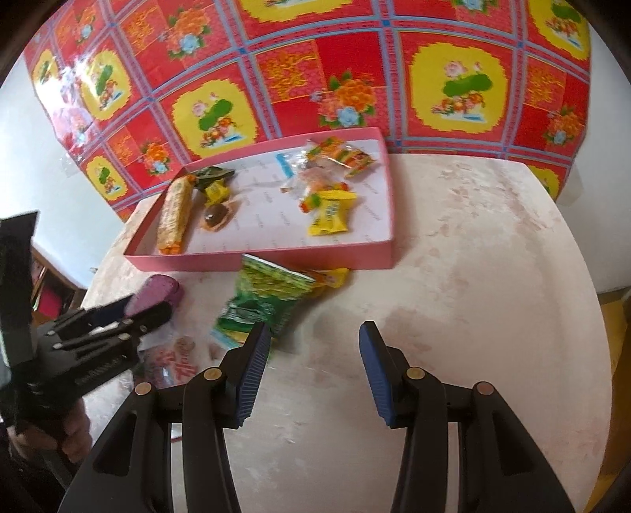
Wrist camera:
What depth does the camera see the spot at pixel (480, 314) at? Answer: 13.1 cm.
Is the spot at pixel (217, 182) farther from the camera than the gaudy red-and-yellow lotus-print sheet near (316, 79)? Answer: Yes.
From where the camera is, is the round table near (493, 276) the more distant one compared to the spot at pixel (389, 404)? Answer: Yes.
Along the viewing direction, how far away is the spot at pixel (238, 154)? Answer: 28.6 cm.
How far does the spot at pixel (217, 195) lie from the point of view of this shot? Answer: 25.4 cm.
